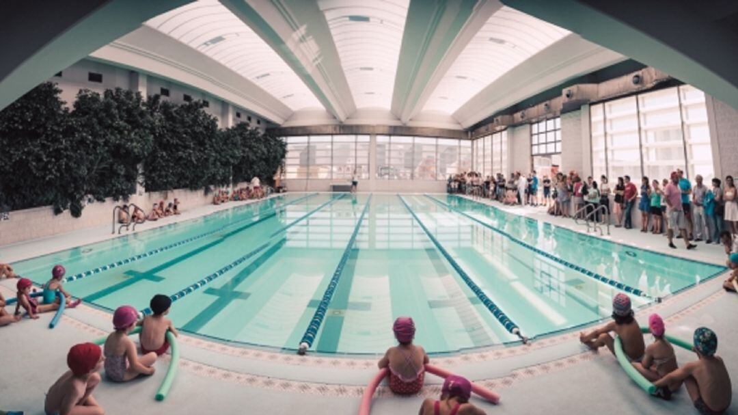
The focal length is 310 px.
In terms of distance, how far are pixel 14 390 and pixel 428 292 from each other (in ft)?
11.0

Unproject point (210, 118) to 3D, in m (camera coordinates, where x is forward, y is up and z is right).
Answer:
(10.32, 2.99, -5.32)

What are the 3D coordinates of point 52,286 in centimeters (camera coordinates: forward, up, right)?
(279, -72, -287)

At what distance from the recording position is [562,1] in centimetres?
192

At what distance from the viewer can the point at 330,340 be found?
8.63ft

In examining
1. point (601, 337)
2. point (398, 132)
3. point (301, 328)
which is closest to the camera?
point (601, 337)

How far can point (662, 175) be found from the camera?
7.84m

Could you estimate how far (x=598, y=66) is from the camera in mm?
7434

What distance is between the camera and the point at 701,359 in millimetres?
1516

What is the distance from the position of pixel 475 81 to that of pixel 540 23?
481cm

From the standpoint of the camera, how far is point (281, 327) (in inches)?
112

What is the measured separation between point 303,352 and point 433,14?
6032 millimetres

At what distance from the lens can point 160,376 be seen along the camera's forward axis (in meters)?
1.83

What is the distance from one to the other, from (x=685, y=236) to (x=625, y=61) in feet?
16.2

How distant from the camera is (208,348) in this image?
2.23 meters

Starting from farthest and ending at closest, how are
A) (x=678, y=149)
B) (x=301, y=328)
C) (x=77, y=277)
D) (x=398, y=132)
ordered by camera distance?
1. (x=398, y=132)
2. (x=678, y=149)
3. (x=77, y=277)
4. (x=301, y=328)

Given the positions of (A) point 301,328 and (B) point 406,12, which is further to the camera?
(B) point 406,12

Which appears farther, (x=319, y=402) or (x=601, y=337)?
(x=601, y=337)

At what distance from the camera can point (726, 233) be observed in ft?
13.3

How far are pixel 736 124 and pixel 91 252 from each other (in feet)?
36.5

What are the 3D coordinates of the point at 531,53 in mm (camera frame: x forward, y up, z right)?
(8664, 4345, 4606)

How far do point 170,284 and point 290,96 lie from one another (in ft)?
42.9

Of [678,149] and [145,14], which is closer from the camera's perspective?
[145,14]
